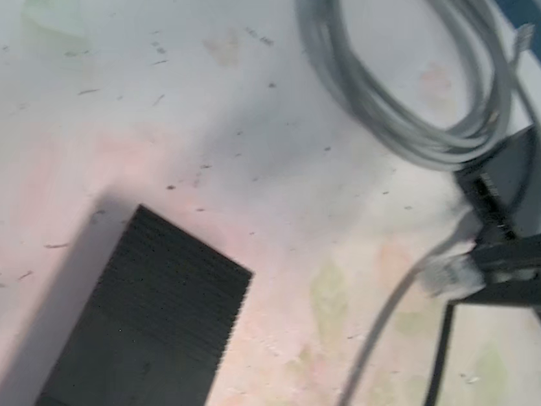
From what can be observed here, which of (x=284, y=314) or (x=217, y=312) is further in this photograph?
(x=284, y=314)

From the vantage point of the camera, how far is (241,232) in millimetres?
257

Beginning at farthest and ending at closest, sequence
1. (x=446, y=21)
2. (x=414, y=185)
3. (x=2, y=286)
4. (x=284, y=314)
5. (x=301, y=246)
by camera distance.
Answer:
(x=446, y=21) → (x=414, y=185) → (x=301, y=246) → (x=284, y=314) → (x=2, y=286)

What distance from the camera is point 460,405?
29.6cm

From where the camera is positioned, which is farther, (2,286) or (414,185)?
(414,185)

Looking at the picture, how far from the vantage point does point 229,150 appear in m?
0.274

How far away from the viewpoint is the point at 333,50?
1.163ft

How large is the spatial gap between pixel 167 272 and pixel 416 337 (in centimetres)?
18.4

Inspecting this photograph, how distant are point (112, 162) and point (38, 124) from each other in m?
0.041

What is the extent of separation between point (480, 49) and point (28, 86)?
0.400m

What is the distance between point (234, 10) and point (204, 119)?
88mm

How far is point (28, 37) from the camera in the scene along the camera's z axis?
0.234 meters

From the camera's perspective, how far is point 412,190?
345 mm

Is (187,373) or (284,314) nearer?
(187,373)

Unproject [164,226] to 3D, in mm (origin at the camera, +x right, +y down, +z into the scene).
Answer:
(-52, 12, 204)

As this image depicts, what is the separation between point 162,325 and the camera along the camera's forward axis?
0.187 m

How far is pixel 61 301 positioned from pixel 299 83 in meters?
0.211

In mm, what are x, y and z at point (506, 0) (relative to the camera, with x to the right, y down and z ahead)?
(250, -198, 557)

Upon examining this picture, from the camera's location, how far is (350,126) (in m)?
0.335

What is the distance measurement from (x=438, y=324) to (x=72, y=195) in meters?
0.251

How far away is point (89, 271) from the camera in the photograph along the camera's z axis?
8.02 inches

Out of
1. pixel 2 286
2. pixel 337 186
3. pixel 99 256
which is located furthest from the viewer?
pixel 337 186

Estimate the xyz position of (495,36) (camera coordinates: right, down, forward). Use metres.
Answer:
(0.198, -0.134, 0.455)
